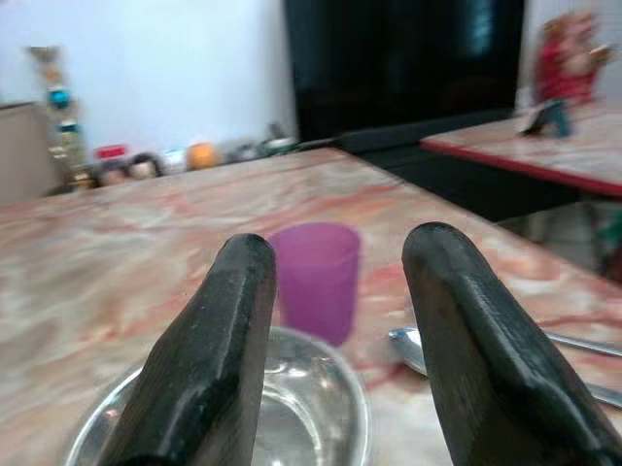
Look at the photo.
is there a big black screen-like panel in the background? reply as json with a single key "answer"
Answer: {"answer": "yes"}
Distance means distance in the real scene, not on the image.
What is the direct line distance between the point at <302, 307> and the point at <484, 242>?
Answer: 25.6 cm.
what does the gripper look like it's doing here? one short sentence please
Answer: it seems to be reaching toward the items on the table, maybe to pick one up.
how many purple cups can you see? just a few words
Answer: just one
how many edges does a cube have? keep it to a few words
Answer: twelve edges
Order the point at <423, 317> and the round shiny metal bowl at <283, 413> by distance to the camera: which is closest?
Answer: The point at <423, 317>.
